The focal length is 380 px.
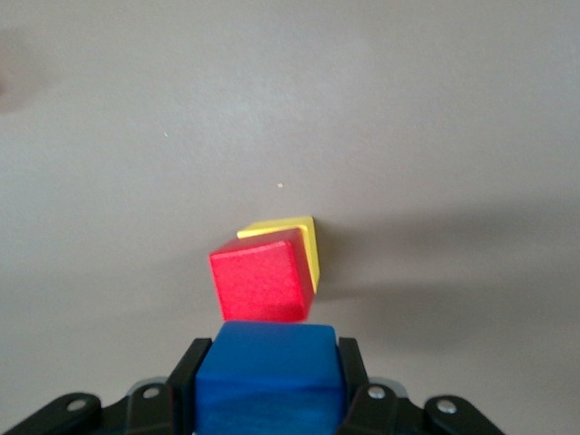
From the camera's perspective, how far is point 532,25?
0.264 meters

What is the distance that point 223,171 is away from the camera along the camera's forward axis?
0.310 meters

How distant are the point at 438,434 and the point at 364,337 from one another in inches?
8.65

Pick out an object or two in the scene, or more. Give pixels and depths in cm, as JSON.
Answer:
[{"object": "blue block", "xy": [267, 387], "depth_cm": 12.8}]

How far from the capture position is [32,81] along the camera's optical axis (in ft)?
1.059

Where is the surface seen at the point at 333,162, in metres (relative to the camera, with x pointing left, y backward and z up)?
(-0.034, -0.297, 0.043)

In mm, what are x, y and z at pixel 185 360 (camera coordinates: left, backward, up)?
(37, -138, -51)

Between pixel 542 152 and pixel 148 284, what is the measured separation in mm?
331

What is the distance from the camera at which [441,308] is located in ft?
0.986

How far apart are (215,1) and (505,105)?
0.231 metres

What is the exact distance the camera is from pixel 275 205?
1.011 feet

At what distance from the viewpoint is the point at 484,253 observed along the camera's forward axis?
29.0cm

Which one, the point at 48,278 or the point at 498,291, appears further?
the point at 48,278

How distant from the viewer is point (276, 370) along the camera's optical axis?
0.438ft

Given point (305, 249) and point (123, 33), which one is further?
point (123, 33)

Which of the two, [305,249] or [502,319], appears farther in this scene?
[502,319]

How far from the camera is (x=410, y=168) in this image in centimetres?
29.0

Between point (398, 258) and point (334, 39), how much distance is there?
0.571 ft
